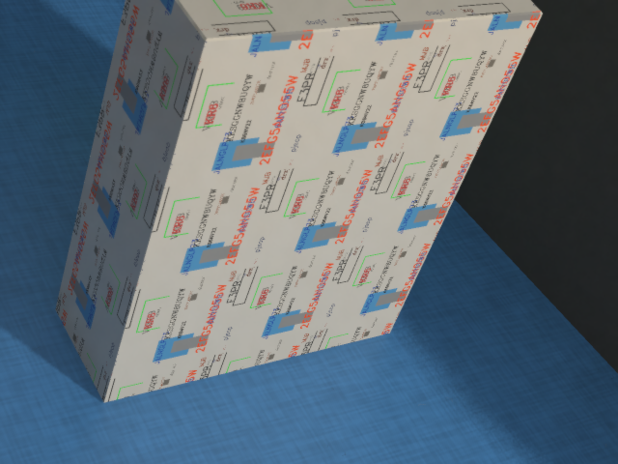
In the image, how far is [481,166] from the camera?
0.750 m

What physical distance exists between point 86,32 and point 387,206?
0.951 feet

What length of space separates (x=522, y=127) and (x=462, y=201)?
7.1 centimetres

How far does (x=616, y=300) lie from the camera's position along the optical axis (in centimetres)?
69.1

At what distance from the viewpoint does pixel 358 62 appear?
1.659 feet

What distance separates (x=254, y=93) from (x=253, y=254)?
0.097 m

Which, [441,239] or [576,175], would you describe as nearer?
[576,175]

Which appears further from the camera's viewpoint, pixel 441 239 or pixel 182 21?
pixel 441 239

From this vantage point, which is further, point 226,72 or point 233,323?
point 233,323

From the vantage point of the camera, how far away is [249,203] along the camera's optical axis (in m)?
0.535

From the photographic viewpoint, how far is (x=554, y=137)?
70.1cm

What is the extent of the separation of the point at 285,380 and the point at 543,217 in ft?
0.616

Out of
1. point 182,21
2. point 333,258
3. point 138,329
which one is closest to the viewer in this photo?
point 182,21

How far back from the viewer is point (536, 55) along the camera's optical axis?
69.8 cm

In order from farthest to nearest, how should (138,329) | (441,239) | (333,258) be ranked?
1. (441,239)
2. (333,258)
3. (138,329)

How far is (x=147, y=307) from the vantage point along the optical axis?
55.0 centimetres

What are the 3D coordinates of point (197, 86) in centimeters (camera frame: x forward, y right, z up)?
(47.0, -4.1, 5.3)

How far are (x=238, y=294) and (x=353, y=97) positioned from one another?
0.112m

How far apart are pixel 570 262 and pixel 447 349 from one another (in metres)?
0.091

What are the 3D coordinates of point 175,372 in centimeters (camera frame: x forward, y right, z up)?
(59.7, -6.2, -6.5)

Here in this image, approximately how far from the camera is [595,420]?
2.195ft

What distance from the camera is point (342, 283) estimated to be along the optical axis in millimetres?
615

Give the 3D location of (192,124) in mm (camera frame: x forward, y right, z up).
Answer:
(483, -44, 40)
